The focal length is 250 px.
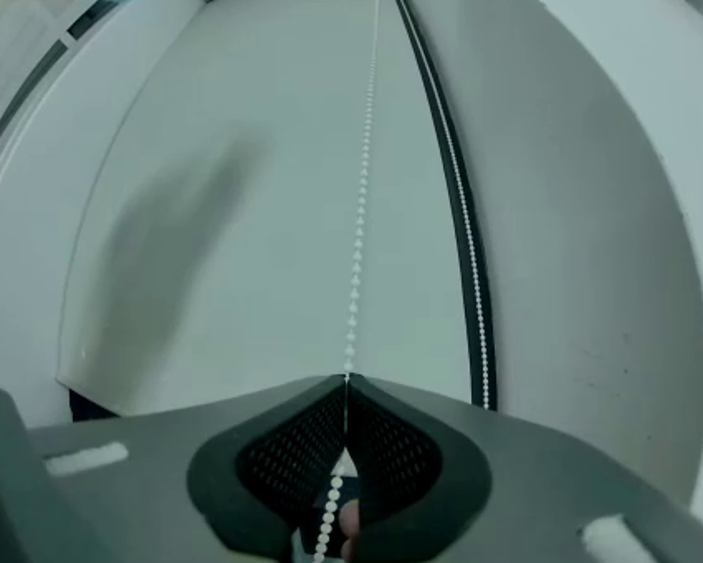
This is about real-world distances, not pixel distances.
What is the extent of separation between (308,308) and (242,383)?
0.378ft

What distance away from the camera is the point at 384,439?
82 millimetres

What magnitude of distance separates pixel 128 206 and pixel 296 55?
0.433 meters

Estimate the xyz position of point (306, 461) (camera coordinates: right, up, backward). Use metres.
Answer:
(-0.016, -0.066, -0.081)

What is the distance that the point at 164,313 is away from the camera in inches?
11.78

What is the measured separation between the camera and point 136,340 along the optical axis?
0.976 feet

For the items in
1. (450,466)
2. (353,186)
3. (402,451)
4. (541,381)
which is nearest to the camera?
(450,466)

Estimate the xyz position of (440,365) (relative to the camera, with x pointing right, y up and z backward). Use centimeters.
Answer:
(9.0, -8.6, -24.3)

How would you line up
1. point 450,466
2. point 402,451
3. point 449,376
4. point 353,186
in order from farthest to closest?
point 353,186 > point 449,376 > point 402,451 > point 450,466

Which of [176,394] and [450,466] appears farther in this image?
[176,394]

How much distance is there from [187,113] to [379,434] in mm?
597

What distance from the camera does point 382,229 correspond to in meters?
0.281

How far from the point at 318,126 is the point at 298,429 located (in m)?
0.369

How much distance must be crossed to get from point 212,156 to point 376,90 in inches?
11.08

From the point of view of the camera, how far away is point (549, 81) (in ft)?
0.339

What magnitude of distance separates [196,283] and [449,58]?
48.3cm

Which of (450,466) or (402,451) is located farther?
(402,451)

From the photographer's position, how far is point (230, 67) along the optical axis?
402 millimetres

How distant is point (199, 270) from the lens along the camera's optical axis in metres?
0.303

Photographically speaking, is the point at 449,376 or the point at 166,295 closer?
the point at 449,376

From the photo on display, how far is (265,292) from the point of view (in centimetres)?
28.3

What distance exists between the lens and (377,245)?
0.278m

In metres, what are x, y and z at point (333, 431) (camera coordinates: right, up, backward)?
(-0.008, -0.064, -0.099)
